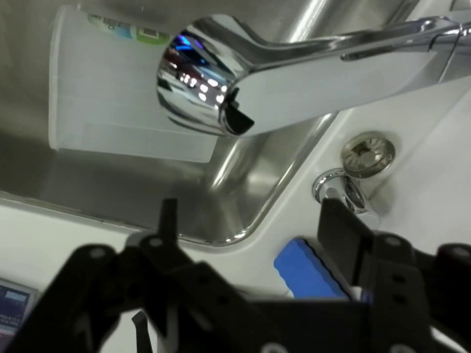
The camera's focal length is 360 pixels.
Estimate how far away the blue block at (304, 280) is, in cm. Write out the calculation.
Physical span ≈ 5.9 cm
Opposite edges: (291, 292), (324, 264)
Apparent span = sqrt((324 - 291)^2 + (292 - 264)^2) = 43 px
Distance = focal length * physical span / apparent span = 360 * 5.9 / 43 = 49.4 cm
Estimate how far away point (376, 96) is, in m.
0.189
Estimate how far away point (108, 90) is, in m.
0.404
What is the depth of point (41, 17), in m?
0.430
